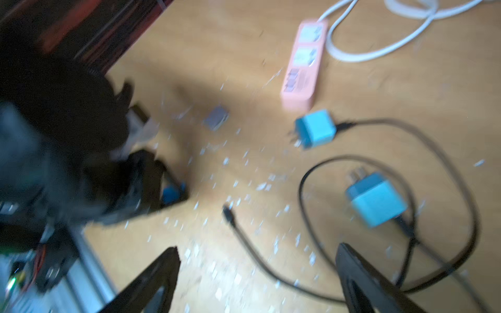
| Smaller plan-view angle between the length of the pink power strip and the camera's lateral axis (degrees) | 73° |
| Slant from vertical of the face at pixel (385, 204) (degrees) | 82° |
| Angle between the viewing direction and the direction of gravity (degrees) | 27° |
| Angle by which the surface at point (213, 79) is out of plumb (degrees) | 90° |
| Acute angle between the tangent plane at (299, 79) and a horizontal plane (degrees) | 2° |
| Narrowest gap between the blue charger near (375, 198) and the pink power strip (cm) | 10.7 cm |
